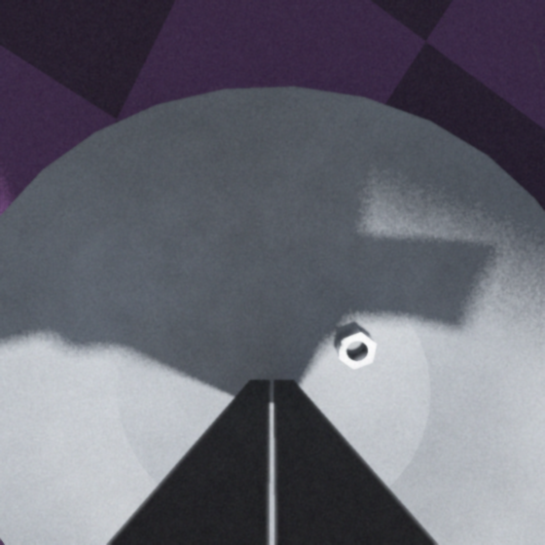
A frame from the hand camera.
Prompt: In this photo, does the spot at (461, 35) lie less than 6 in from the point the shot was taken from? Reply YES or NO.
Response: YES.

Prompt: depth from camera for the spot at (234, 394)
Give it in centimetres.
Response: Approx. 11 cm.

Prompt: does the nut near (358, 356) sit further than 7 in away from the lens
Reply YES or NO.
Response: NO.

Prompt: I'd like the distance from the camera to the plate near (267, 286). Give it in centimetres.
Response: Approx. 10 cm.

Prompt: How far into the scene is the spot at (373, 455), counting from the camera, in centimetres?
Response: Approx. 11 cm.

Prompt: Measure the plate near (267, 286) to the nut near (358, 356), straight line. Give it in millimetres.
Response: Approx. 34 mm.

